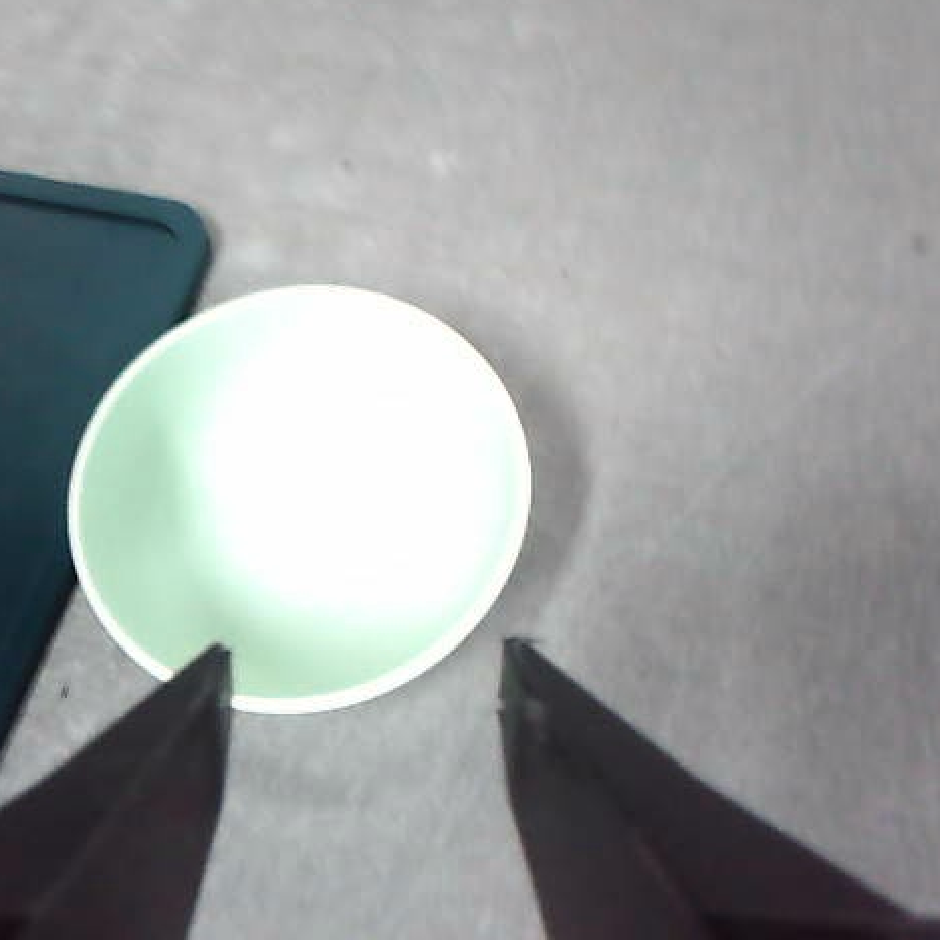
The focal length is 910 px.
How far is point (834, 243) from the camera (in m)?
0.348
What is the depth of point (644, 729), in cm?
28.0
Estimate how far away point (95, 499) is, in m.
0.280
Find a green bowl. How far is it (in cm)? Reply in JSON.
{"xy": [301, 497], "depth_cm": 32.7}
